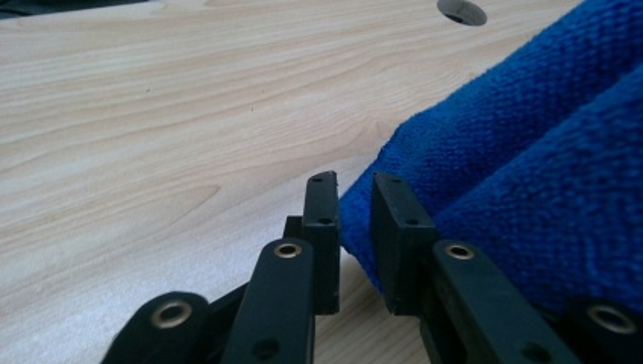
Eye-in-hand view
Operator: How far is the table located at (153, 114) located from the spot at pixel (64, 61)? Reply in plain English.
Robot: 71 mm
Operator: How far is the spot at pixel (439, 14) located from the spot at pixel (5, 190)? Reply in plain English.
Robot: 334 mm
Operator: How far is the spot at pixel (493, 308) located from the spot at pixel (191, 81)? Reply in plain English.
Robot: 205 mm
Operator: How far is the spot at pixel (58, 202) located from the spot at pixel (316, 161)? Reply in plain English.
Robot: 124 mm
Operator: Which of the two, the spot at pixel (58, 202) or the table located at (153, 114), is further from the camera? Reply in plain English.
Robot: The table located at (153, 114) is deeper.
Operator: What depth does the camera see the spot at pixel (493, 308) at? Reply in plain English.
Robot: Somewhere near 54 mm.
